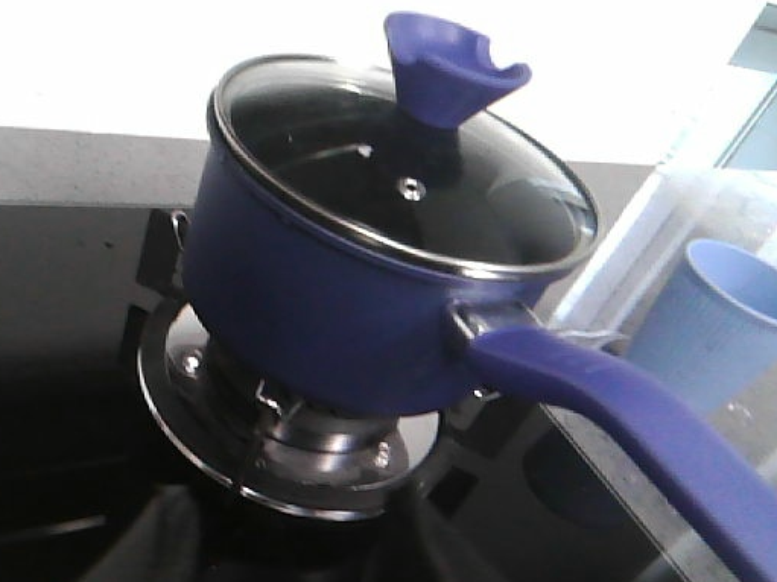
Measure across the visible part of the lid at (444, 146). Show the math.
Actual span: about 16.2 cm
Edges: (226, 74), (587, 194)
Apparent span = sqrt((587 - 226)^2 + (194 - 74)^2) = 380 px
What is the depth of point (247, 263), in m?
0.284
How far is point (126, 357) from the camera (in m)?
0.385
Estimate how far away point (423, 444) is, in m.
0.385
